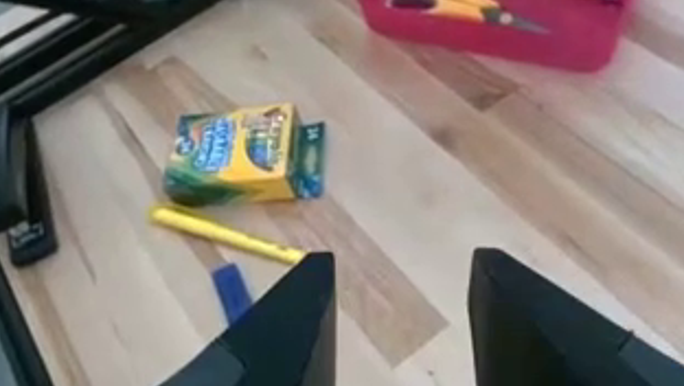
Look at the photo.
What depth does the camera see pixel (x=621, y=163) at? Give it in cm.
49.9 centimetres
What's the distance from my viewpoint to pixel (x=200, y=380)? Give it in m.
0.067 metres
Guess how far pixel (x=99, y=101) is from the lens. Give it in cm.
63.6 centimetres
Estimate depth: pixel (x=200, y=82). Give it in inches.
24.7 inches
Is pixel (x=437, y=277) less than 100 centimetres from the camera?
yes
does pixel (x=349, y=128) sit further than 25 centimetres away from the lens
yes
